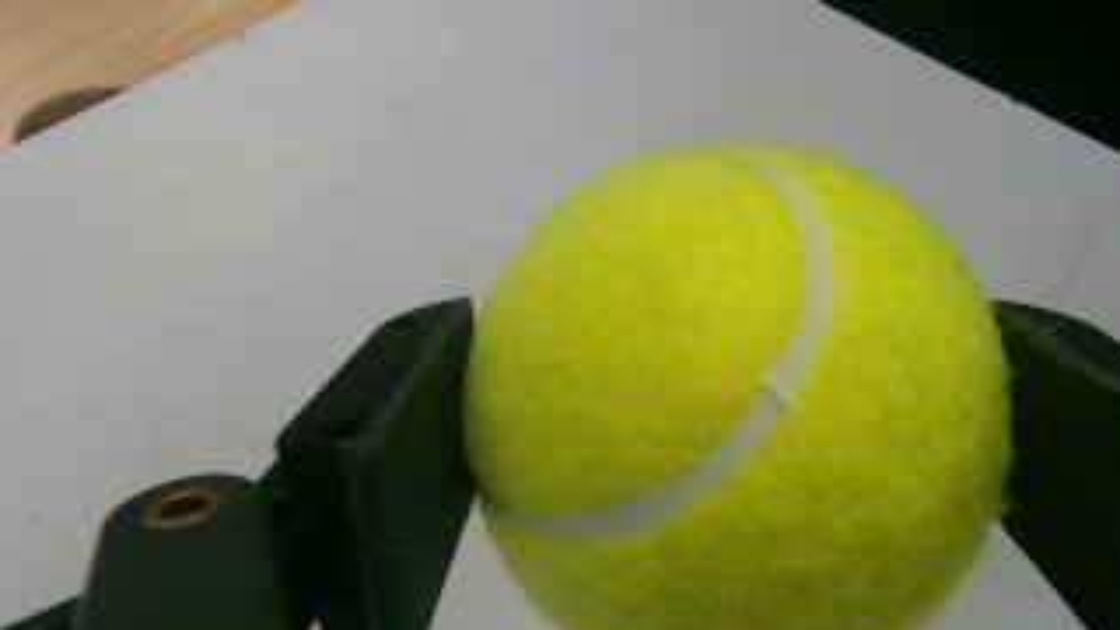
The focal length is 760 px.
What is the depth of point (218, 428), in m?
0.192
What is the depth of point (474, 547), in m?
0.187
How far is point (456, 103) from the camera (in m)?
0.275
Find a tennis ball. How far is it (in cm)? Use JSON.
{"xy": [736, 411], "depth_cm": 7.8}
